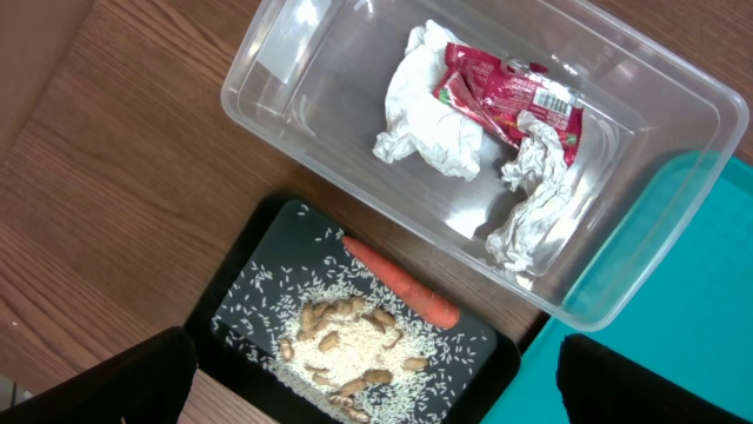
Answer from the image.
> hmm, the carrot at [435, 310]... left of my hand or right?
That's right.
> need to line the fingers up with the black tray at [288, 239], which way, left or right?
That's left.
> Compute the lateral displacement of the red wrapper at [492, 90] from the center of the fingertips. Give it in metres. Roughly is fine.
Best guess: 0.09 metres to the right.
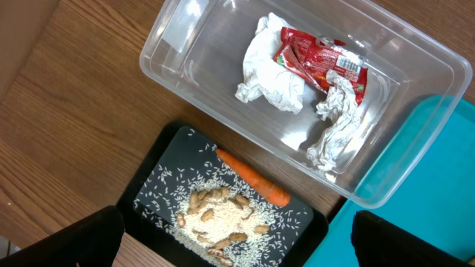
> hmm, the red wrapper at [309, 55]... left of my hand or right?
That's right.
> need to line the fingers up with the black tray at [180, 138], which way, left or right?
That's left.
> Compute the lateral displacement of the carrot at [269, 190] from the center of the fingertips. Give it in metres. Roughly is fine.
Best guess: 0.05 metres to the right.
